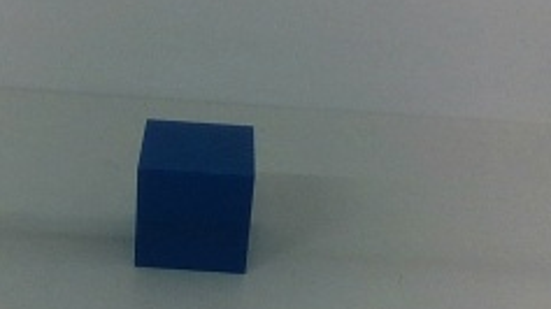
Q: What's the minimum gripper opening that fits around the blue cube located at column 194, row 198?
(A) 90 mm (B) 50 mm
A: B
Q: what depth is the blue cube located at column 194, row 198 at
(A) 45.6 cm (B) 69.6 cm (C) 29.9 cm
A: A
